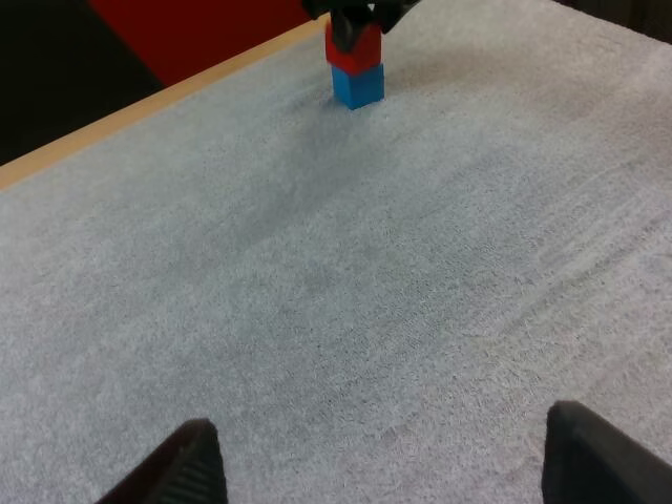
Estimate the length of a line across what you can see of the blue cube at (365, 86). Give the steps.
Physical size ≈ 5.3 cm
Opposite edges: (333, 88), (384, 86)
Apparent size = √((384 - 333)² + (88 - 86)²) = 51 px
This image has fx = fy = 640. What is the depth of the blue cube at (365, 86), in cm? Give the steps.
Depth = focal length · physical size / apparent size = 640 · 5.3 / 51 = 66.5 cm
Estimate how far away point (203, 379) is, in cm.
44.9
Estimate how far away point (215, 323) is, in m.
0.482
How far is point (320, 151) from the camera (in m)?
0.617
